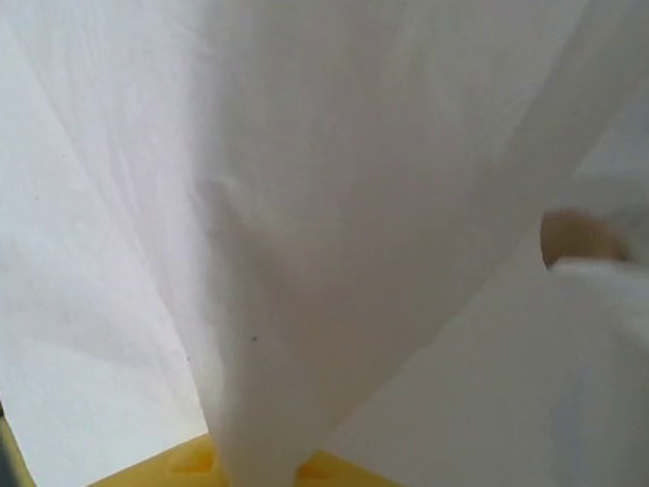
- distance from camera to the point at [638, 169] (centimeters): 58.1
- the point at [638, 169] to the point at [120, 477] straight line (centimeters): 58.5
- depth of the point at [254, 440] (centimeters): 6.8
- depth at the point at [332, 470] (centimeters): 8.0
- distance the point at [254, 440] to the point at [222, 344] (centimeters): 1.1
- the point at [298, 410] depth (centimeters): 7.0
